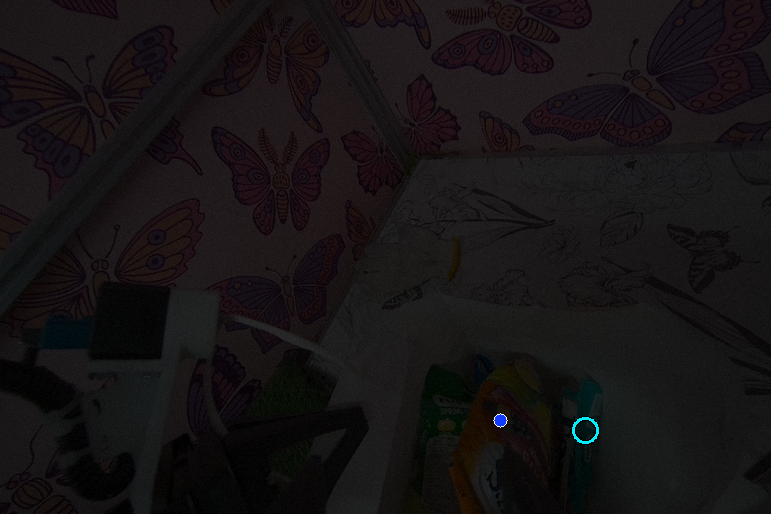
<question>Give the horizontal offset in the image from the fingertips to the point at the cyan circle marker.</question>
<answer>Right 0.148 meters</answer>
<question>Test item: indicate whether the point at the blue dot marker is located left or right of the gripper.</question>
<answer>Right</answer>
